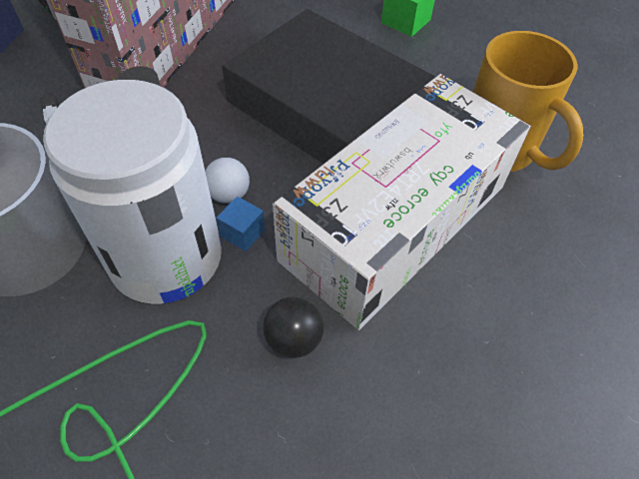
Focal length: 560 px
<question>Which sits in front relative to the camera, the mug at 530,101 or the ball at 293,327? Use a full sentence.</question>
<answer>Of the mug at 530,101 and the ball at 293,327, the camera is closer to the ball.</answer>
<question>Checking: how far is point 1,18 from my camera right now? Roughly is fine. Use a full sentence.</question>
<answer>Point 1,18 lies at roughly 55 centimeters from the camera.</answer>
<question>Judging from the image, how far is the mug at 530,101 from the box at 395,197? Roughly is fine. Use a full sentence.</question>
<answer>The mug at 530,101 and the box at 395,197 are 14 centimeters apart.</answer>
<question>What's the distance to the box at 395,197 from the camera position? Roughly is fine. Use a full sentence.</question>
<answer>Looking through the camera, the box at 395,197 is about 38 centimeters away.</answer>
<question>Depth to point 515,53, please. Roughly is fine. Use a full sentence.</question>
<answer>The distance from the camera to point 515,53 comes out to 47 centimeters.</answer>
